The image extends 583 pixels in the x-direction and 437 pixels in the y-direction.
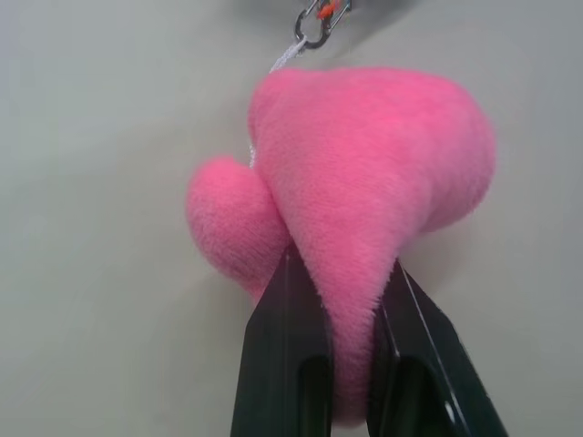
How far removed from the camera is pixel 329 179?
71mm

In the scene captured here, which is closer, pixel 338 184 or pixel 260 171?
pixel 338 184

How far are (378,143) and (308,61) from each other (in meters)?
0.117

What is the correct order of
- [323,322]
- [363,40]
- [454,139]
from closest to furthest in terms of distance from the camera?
[323,322], [454,139], [363,40]

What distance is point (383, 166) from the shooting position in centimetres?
7.1

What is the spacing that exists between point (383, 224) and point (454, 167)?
3.1 centimetres

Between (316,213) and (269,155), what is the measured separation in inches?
1.16

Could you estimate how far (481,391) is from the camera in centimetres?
5.5

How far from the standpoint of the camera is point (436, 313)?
0.202 feet

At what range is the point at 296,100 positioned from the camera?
3.80 inches

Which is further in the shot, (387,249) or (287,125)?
(287,125)

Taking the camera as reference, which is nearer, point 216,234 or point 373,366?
point 373,366

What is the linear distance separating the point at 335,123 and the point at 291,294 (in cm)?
4.0

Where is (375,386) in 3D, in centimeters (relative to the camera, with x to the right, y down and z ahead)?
(1.5, 2.9, 6.2)

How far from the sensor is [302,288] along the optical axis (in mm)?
64

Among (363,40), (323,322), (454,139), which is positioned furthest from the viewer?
(363,40)

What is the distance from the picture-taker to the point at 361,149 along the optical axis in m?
0.073

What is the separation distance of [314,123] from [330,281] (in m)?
0.039

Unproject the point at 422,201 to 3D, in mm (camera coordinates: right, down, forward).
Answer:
(28, -4, 76)

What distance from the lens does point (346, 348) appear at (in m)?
0.061

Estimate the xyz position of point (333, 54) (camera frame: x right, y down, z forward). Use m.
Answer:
(0.021, -0.081, 0.173)

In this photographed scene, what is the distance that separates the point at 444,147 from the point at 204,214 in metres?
0.059

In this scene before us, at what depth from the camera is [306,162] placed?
0.077 meters
